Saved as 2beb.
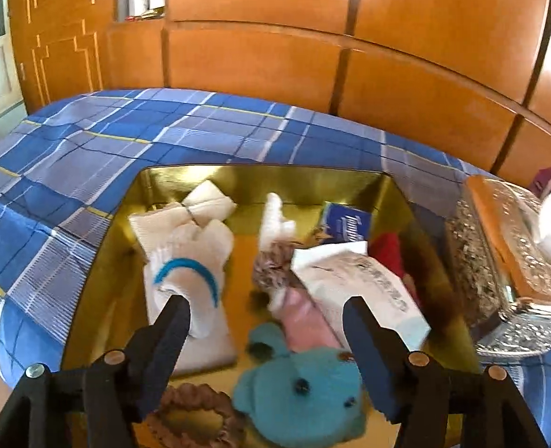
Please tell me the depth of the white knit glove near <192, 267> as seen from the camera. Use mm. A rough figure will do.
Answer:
Roughly 169 millimetres.
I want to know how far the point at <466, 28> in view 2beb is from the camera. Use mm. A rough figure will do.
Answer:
Estimated at 340 millimetres.
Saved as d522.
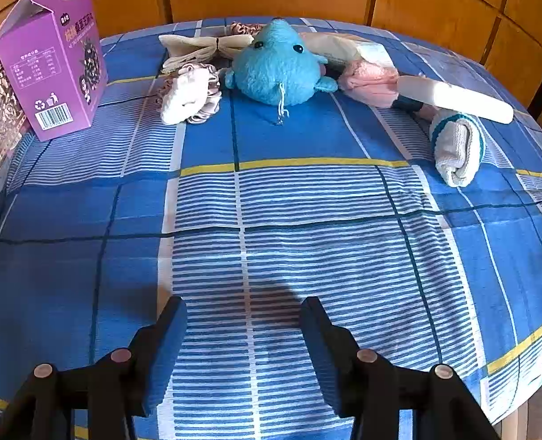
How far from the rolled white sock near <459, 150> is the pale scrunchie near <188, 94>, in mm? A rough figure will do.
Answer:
About 188 millimetres.
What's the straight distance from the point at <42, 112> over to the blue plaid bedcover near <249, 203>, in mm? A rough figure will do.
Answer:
Somewhere around 198 millimetres.
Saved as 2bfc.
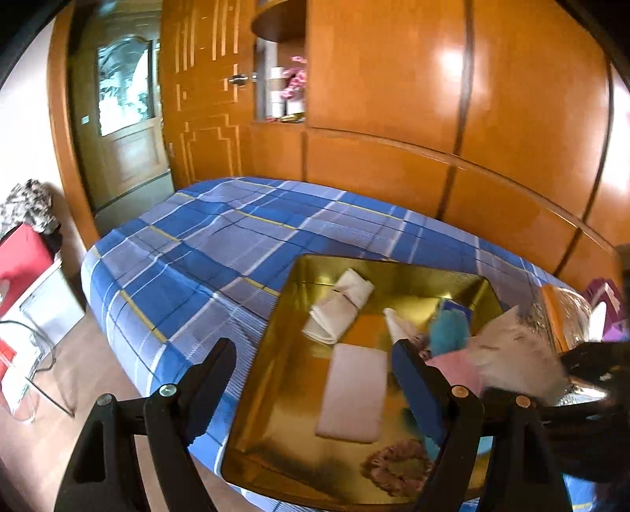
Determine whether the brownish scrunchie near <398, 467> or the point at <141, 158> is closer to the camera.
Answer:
The brownish scrunchie near <398, 467>.
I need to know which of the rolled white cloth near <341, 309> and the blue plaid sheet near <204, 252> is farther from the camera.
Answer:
The blue plaid sheet, I'd say.
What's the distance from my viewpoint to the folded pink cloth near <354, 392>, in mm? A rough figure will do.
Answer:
I'd say 201 millimetres.
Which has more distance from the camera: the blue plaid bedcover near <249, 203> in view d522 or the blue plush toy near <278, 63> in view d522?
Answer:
My answer is the blue plush toy.
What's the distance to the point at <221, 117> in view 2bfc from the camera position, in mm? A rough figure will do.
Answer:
Somewhere near 1067 millimetres.
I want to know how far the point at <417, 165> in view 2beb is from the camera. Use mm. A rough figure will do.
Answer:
It's about 428 millimetres away.
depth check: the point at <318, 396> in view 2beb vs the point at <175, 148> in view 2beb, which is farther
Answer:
The more distant is the point at <175, 148> in view 2beb.
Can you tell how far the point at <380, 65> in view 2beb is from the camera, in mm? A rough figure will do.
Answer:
About 448 millimetres from the camera.
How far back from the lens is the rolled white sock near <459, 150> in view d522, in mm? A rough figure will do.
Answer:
Roughly 155 millimetres from the viewpoint.
